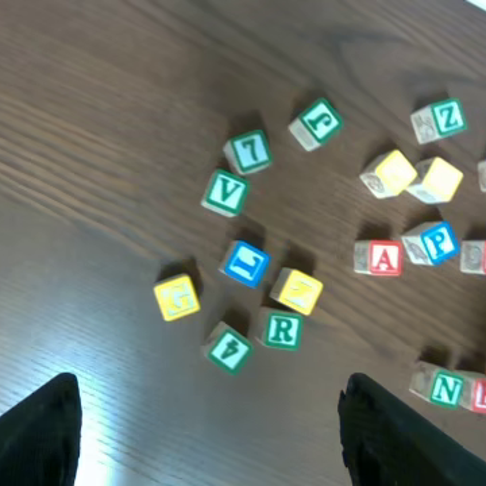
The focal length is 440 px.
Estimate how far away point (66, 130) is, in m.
0.38
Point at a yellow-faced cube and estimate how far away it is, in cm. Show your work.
Location: (434, 188)
Endpoints: (425, 201), (445, 161)
Size in the image = sqrt((445 - 425)**2 + (201 - 161)**2) = 45 px
Actual size ~ 3.8 cm
Depth = focal length * actual size / size in the image = 440 * 3.8 / 45 = 37.2 cm
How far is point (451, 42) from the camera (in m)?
0.42
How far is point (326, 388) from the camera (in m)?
0.41
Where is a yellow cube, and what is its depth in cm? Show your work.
Location: (174, 289)
Endpoints: (157, 303), (195, 291)
Size in the image = sqrt((195 - 157)**2 + (303 - 291)**2) = 40 px
Actual size ~ 3.2 cm
Depth = focal length * actual size / size in the image = 440 * 3.2 / 40 = 35.2 cm
